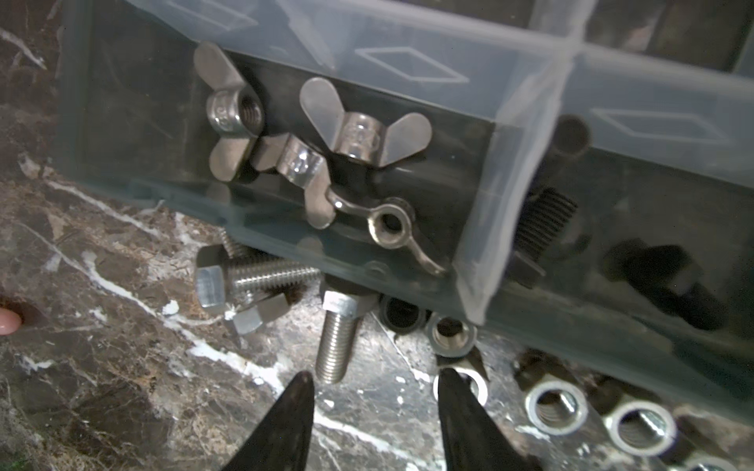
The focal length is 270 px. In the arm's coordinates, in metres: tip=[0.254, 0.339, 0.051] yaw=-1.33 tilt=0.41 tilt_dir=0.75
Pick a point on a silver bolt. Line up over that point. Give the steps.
Silver bolt: pixel (349, 300)
Spot straight below the gripper: (390, 332)
Error right in the image ≈ -0.013 m
Error up in the image ≈ 0.023 m
Image right, in the arm's axes = (cos(yaw), sin(yaw)) = (cos(-1.33), sin(-1.33)) = (0.238, -0.971)
Image up, in the arm's axes = (-sin(yaw), cos(yaw)) = (0.971, 0.238)
Move = error right · image right + error up · image up = -0.013 · (0.238, -0.971) + 0.023 · (0.971, 0.238) = (0.019, 0.018) m
Target = tip + move = (0.254, 0.339) + (0.019, 0.018) = (0.273, 0.357) m
Distance to move = √(0.019² + 0.018²) = 0.026 m
Already lined up (within 0.02 m)? 0.026 ≥ 0.02, so no
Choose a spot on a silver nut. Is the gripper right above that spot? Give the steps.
Silver nut: pixel (556, 404)
Spot straight below the gripper: (390, 332)
Error right in the image ≈ 0.076 m
Error up in the image ≈ -0.024 m
Image right, in the arm's axes = (cos(yaw), sin(yaw)) = (cos(-1.33), sin(-1.33)) = (0.238, -0.971)
Image up, in the arm's axes = (-sin(yaw), cos(yaw)) = (0.971, 0.238)
Move = error right · image right + error up · image up = 0.076 · (0.238, -0.971) + (-0.024) · (0.971, 0.238) = (-0.005, -0.080) m
Target = tip + move = (0.254, 0.339) + (-0.005, -0.080) = (0.249, 0.259) m
Distance to move = √((-0.005)² + (-0.080)²) = 0.080 m
Lined up (within 0.02 m)? 0.080 ≥ 0.02, so no
